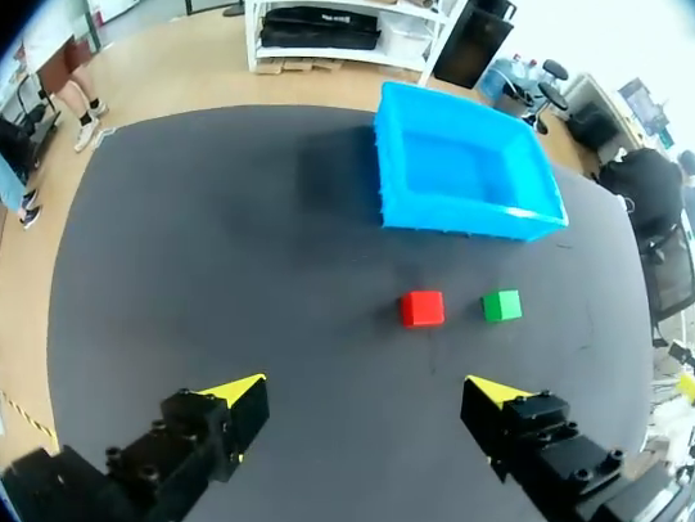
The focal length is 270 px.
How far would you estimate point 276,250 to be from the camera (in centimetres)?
25.7

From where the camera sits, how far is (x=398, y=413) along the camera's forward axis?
221mm

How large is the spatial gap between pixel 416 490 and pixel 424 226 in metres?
0.28

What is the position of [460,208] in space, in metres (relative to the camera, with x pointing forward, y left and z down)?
(0.230, -0.103, -0.049)

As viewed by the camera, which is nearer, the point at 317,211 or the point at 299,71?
the point at 317,211

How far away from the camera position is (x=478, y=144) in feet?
1.12

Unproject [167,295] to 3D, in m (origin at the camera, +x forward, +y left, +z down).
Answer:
(0.225, 0.179, 0.030)

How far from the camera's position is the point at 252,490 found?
176 mm

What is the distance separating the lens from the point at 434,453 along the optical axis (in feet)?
0.69

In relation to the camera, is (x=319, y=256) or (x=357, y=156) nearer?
(x=319, y=256)

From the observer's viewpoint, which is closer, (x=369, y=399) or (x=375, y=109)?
(x=369, y=399)

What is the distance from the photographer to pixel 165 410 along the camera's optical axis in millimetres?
61

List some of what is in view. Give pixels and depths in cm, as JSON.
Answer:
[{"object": "box", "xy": [460, 167], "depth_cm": 32.2}, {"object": "red cube", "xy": [423, 307], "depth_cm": 23.1}, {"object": "green cube", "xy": [500, 305], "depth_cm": 24.1}]

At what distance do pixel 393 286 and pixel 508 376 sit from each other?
171mm

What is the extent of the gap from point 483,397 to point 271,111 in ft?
1.25

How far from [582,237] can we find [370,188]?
15.35 inches

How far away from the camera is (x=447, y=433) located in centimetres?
21.8

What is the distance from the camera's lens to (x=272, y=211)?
27.0 cm
